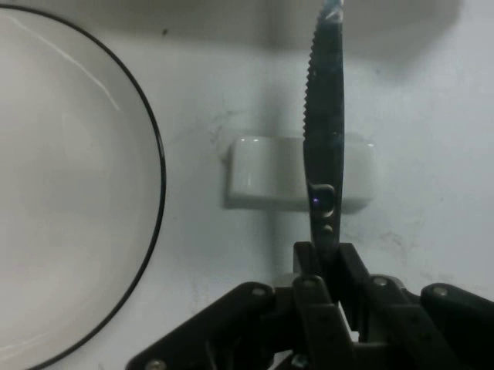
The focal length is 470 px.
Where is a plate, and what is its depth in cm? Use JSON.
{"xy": [82, 159], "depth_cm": 24.1}
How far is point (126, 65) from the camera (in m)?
0.251
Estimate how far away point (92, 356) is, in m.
0.230
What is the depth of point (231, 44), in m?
0.252
